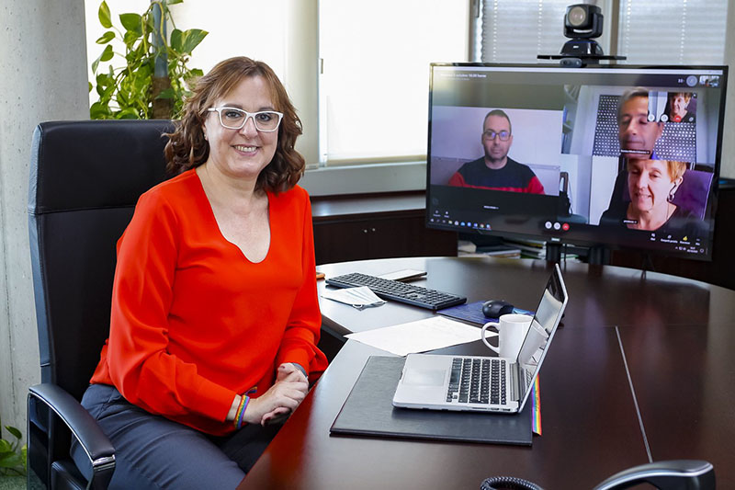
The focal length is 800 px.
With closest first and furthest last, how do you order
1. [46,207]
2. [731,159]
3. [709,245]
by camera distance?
1. [46,207]
2. [709,245]
3. [731,159]

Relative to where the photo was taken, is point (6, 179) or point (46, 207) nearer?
point (46, 207)

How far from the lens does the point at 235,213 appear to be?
73.5 inches

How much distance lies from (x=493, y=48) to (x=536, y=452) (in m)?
3.29

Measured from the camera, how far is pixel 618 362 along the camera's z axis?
170 centimetres

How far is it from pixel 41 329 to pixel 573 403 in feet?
3.67

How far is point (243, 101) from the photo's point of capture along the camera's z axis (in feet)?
6.02

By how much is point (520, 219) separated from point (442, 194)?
0.28m

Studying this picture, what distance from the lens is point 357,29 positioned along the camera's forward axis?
3924mm

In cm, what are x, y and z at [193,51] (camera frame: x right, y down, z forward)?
(-77, -85, 356)

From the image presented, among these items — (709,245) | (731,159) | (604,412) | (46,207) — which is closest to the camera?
(604,412)

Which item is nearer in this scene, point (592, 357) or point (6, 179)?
point (592, 357)

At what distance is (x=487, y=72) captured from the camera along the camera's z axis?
2.58m

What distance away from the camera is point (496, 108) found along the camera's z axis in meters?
2.58

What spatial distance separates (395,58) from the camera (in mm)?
4051

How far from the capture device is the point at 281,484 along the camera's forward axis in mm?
1163

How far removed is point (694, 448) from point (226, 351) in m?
0.97

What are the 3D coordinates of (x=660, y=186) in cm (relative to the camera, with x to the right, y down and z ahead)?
(87, -17, 238)

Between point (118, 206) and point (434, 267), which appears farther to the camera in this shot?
point (434, 267)

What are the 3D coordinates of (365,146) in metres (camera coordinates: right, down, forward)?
(-0.01, -0.50, 4.06)

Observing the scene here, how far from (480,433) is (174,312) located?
2.48 ft

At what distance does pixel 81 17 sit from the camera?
2.66 m

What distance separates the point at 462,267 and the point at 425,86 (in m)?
1.78
